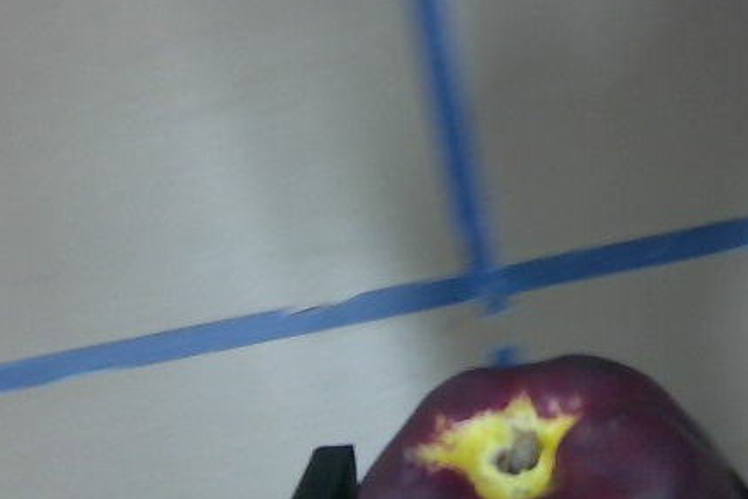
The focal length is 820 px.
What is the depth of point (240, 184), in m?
0.253
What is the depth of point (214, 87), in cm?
24.5
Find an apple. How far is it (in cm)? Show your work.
Location: (556, 476)
Edge pixels: (366, 476), (736, 476)
Apparent size = 736 − 366 = 370 px
Actual size ≈ 6.6 cm
Distance = focal length × actual size / apparent size = 820 × 6.6 / 370 = 14.6 cm
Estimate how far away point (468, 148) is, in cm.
24.9
